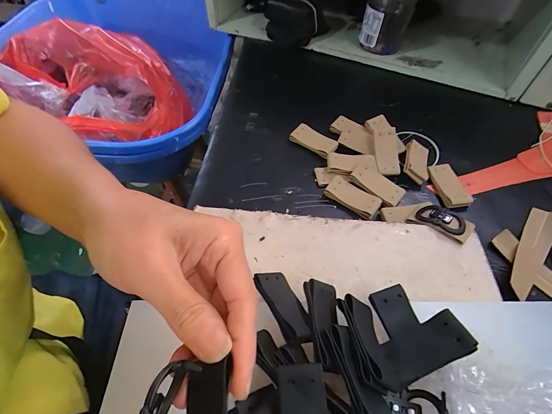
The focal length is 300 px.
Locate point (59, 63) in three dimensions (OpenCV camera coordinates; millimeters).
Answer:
(-498, -330, 681)

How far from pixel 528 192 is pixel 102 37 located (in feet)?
2.732

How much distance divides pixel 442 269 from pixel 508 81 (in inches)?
16.39

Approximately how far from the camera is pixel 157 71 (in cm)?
57.0

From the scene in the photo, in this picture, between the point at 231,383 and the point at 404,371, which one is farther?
the point at 404,371

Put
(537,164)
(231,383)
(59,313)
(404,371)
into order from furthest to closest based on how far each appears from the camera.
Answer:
(537,164)
(59,313)
(404,371)
(231,383)

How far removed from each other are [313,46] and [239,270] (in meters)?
0.549

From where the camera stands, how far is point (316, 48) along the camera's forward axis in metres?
0.570

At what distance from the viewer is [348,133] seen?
40.8 centimetres

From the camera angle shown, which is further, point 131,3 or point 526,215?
point 131,3

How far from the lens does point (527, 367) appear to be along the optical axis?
20.9 centimetres

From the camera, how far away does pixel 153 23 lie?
856 mm

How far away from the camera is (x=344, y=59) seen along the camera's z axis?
566 mm

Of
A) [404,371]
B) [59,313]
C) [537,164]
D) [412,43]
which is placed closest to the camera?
[404,371]

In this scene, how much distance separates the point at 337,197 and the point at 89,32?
0.704 metres

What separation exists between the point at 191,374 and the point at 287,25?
24.45 inches

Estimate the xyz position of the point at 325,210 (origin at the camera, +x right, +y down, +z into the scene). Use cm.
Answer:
(5.9, 0.4, 35.3)

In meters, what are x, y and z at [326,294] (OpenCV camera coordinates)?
(0.039, 0.067, 0.227)

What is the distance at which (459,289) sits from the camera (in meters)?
0.270

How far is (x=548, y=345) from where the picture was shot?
0.706ft

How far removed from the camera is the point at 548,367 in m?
0.207

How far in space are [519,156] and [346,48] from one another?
13.57 inches
